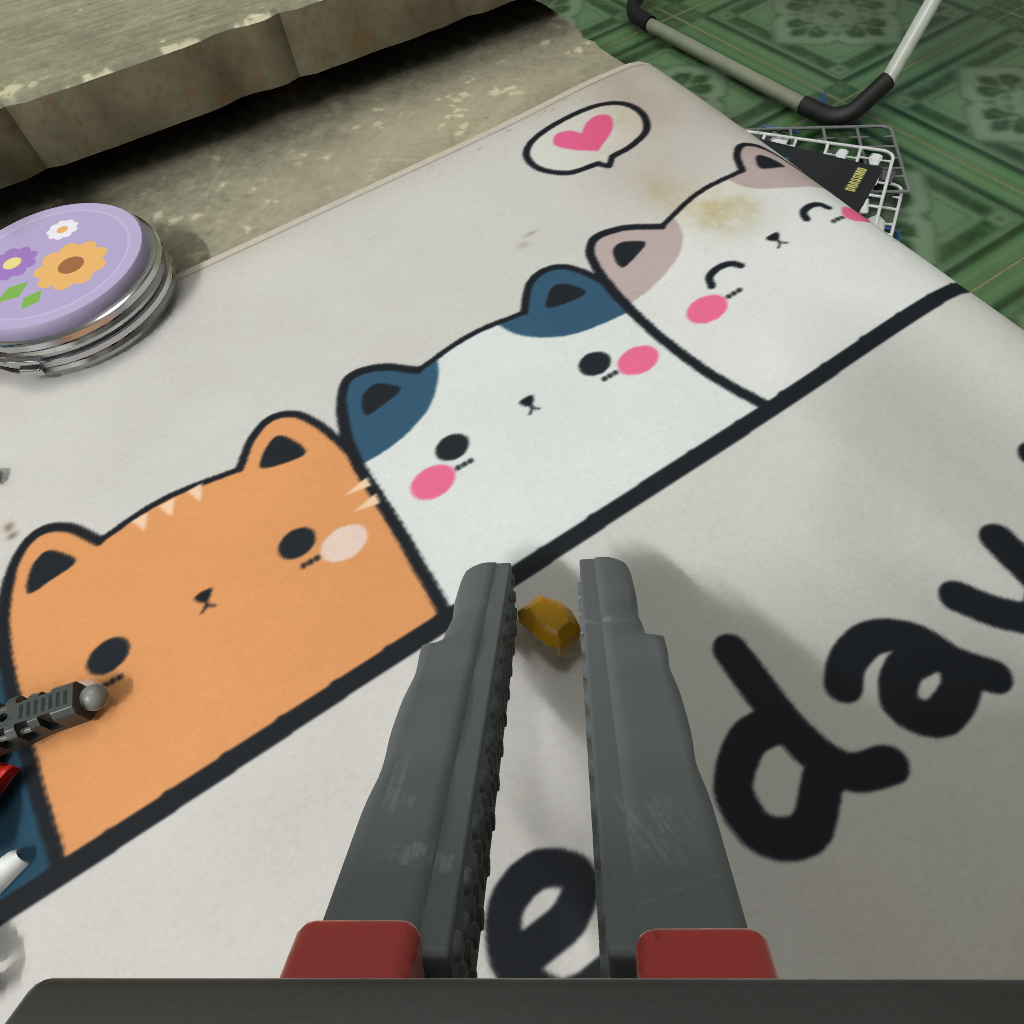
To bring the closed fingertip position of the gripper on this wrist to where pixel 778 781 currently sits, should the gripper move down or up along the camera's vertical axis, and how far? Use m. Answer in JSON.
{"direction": "down", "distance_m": 0.038}

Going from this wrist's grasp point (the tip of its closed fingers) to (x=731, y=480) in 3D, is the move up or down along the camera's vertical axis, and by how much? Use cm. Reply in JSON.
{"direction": "up", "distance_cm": 2.7}

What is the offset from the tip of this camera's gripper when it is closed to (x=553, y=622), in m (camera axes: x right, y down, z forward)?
(0.001, 0.006, -0.004)

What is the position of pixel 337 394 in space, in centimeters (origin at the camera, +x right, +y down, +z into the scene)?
(-5.4, -3.7, 22.1)

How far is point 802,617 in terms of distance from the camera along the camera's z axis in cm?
16.8

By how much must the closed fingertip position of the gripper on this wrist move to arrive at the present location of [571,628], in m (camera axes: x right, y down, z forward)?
(0.005, 0.008, -0.004)

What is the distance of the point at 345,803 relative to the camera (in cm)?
15.6

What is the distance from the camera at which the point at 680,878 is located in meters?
0.076

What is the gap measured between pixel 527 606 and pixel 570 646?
0.045 ft

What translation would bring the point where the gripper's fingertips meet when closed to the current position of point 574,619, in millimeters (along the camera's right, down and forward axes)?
(6, 6, -1)

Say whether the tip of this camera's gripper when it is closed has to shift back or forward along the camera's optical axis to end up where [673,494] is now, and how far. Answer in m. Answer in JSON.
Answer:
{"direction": "forward", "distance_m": 0.023}

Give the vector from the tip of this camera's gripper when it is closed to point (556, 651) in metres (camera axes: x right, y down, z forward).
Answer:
(0.002, 0.014, 0.003)

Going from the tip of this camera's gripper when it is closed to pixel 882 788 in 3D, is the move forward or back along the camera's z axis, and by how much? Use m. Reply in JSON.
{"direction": "back", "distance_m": 0.020}

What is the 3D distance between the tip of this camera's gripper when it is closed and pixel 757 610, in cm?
5.1

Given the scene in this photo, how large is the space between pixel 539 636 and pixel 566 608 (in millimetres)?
10

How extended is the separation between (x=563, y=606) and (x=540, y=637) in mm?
10

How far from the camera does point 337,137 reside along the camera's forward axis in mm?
305

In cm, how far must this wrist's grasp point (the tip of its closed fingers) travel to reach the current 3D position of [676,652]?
3.3

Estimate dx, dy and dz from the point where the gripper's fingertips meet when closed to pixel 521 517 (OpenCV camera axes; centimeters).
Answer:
(-0.6, -1.8, 2.4)

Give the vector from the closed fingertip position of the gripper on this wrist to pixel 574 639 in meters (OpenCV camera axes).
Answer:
(0.006, 0.011, -0.002)
